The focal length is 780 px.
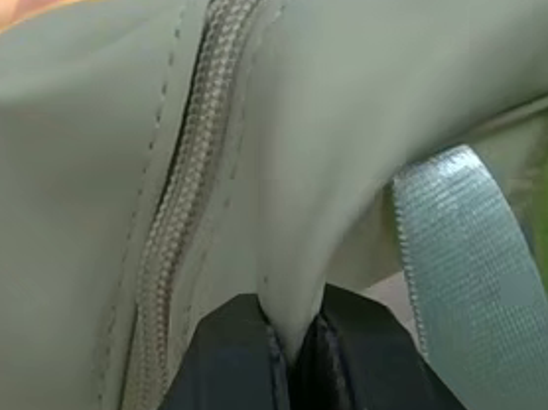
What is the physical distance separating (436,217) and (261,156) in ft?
0.080

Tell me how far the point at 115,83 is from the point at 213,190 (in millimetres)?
22

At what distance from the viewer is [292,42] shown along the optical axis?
0.354 feet

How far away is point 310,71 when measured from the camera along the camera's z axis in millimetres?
105

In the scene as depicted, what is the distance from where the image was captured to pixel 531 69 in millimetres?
116

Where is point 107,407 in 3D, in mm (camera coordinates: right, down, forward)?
(-27, 32, 121)

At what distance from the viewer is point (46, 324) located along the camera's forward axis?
0.122 m

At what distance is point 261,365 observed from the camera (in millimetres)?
76

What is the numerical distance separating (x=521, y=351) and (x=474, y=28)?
45 mm

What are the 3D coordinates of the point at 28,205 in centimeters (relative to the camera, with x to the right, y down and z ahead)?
(-3.8, 0.0, 12.0)

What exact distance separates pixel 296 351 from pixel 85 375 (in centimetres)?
4.6

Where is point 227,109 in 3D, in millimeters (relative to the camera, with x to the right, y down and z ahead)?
(-7, -13, 109)

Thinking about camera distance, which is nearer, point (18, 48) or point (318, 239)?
point (318, 239)

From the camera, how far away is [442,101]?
104 millimetres

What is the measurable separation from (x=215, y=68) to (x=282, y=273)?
0.034m

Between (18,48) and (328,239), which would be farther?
(18,48)

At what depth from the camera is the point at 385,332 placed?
0.274 ft

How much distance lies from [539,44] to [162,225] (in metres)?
0.060

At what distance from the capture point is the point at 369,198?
0.095m

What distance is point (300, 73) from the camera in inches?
4.12
